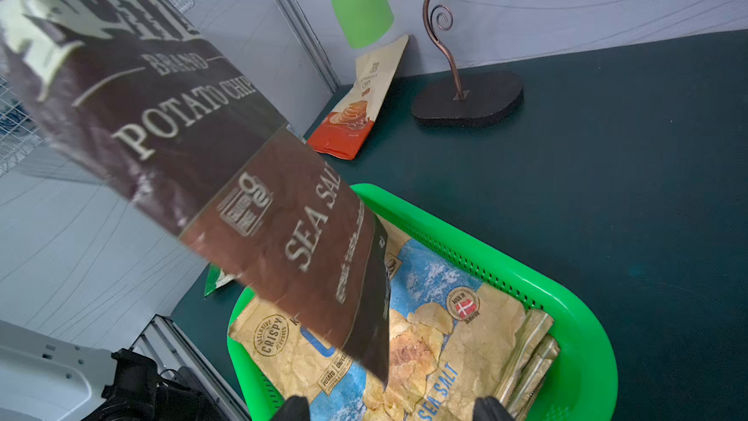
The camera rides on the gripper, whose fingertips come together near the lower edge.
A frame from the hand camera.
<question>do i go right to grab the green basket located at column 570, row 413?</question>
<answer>yes</answer>
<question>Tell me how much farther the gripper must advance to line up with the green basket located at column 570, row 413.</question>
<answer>6.9 cm</answer>
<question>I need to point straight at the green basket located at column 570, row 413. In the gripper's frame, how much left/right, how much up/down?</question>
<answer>right: 12.7 cm, down: 9.6 cm</answer>
